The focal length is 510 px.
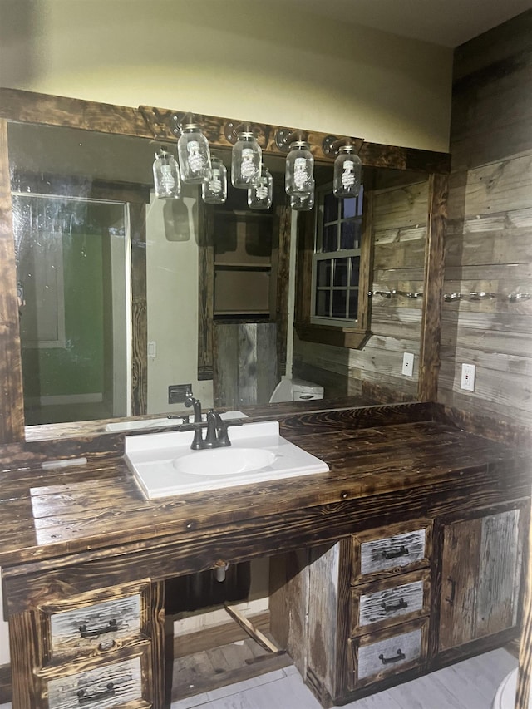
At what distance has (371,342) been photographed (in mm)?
2219

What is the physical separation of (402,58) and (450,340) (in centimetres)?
115

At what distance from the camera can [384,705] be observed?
1.69m

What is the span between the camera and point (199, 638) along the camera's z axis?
199cm

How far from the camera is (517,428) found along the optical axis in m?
1.91

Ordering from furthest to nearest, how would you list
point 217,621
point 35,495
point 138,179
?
point 217,621 > point 138,179 > point 35,495

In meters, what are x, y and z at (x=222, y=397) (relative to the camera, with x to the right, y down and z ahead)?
(-0.16, 0.16, 1.92)

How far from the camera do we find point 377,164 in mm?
2018

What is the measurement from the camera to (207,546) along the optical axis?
1368 mm

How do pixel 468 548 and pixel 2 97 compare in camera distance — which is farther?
pixel 468 548

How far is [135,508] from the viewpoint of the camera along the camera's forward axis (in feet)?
4.37

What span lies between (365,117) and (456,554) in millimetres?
1642

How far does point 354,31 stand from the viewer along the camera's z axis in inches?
75.9

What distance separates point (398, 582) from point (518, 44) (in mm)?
1927

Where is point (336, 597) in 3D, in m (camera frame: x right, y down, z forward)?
(0.22, 0.75, 1.60)

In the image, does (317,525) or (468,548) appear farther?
(468,548)

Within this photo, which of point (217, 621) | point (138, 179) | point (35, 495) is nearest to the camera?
point (35, 495)

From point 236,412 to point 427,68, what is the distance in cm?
158

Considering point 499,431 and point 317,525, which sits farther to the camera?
point 499,431

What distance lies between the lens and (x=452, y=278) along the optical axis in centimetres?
217

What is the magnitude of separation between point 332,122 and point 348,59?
0.25m

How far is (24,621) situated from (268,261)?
1.37 m

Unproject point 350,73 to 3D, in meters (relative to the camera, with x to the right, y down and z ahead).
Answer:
(0.32, -1.06, 1.95)
